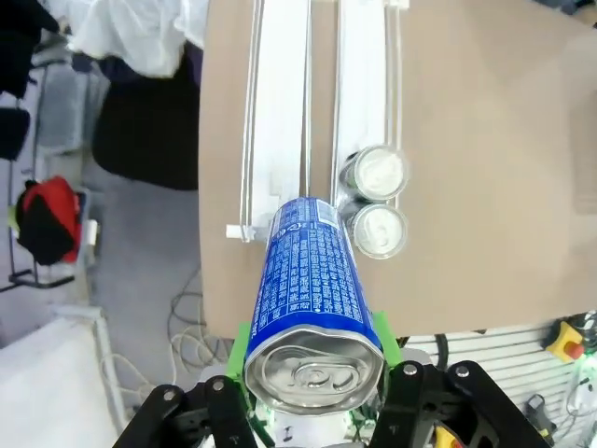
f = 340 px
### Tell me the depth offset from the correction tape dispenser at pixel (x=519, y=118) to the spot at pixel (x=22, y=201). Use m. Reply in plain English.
The camera can't see the correction tape dispenser from here.

### Point to the blue-and-white can, then give the depth in m.
(x=312, y=289), 0.126 metres

### Now determine: the spot at pixel (x=479, y=263) or the spot at pixel (x=68, y=401), which is farther from the camera? Reply in plain English.
Looks like the spot at pixel (x=68, y=401).

### Camera-to-spot at pixel (x=551, y=394) range (m)? Reply in plain English.
0.664 metres, roughly.

